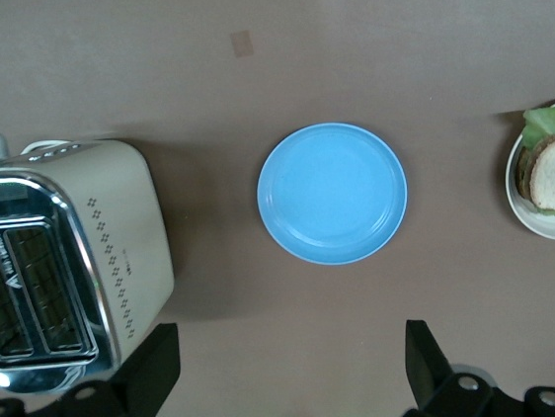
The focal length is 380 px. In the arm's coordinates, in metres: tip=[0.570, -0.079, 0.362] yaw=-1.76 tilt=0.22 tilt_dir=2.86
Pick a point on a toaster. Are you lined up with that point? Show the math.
Toaster: at (86, 273)
Spot straight below the gripper: (316, 149)
Offset right in the picture ≈ -0.223 m
Offset up in the picture ≈ -0.083 m
Picture right, in the arm's axes = (cos(yaw), sin(yaw)) = (cos(-1.76), sin(-1.76)) = (-0.188, -0.982)
Picture up, in the arm's axes = (-sin(yaw), cos(yaw)) = (0.982, -0.188)
Move = offset right · picture right + offset up · picture up = -0.223 · (-0.188, -0.982) + (-0.083) · (0.982, -0.188) = (-0.040, 0.235) m
Target = tip + move = (0.570, -0.079) + (-0.040, 0.235) = (0.530, 0.156) m
Distance to move = √((-0.040)² + 0.235²) = 0.238 m
Lined up (within 0.02 m)? 0.238 ≥ 0.02, so no
